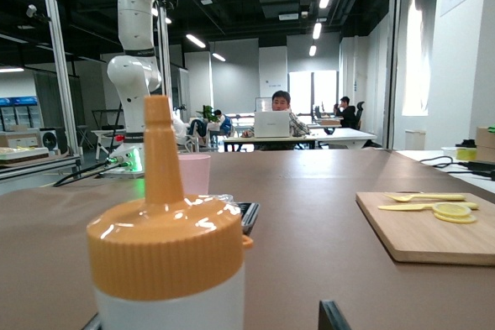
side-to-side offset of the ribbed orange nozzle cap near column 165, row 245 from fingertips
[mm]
Left 15 mm.
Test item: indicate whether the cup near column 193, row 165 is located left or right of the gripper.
Left.
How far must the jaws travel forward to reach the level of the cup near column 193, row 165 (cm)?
Approx. 40.4 cm.
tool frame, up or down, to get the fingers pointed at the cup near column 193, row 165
Up.
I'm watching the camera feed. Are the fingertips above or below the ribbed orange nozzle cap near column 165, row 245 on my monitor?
Below.
